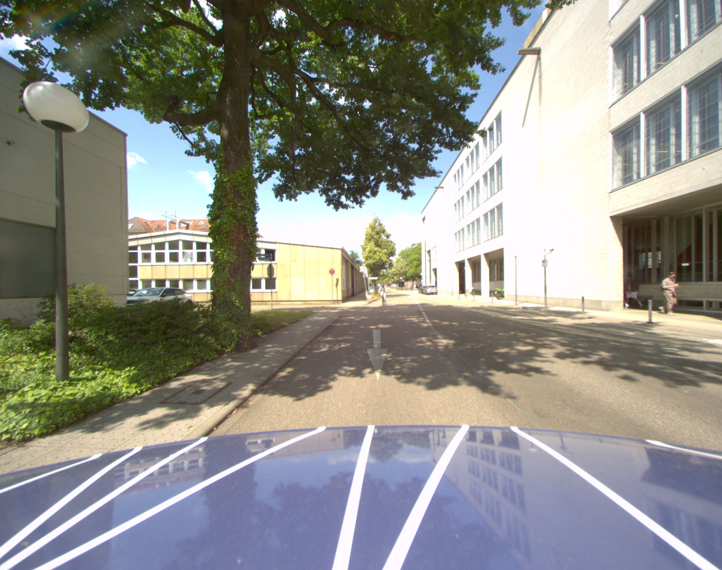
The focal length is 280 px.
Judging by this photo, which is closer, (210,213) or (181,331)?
(181,331)

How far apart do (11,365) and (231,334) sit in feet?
10.1

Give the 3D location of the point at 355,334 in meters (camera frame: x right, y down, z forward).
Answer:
(-0.16, 1.68, 9.46)

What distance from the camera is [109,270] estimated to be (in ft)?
37.1

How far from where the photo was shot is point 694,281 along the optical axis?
12.2m

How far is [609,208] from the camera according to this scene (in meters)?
13.3

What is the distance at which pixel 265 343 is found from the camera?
787cm

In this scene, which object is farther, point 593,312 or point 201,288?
point 201,288

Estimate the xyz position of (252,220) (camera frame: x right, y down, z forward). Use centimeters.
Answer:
(-259, -155, 680)

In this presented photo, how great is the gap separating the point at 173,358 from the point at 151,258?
25.5 metres

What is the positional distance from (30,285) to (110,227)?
11.0 feet

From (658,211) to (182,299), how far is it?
78.9ft

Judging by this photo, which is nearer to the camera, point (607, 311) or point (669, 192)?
point (669, 192)

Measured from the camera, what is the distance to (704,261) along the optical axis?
11.5 metres

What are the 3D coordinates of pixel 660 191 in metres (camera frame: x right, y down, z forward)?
(12.18, -3.78, 10.85)

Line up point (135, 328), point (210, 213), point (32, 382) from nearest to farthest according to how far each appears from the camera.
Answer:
point (32, 382), point (135, 328), point (210, 213)

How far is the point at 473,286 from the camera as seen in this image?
3419 cm

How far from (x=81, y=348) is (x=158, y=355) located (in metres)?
1.05

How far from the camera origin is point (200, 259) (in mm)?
27040

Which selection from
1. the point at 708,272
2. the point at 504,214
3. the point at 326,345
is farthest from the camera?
the point at 504,214

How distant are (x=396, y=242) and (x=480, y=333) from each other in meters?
31.4

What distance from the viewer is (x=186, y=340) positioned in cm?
549

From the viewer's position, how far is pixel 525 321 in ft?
35.8
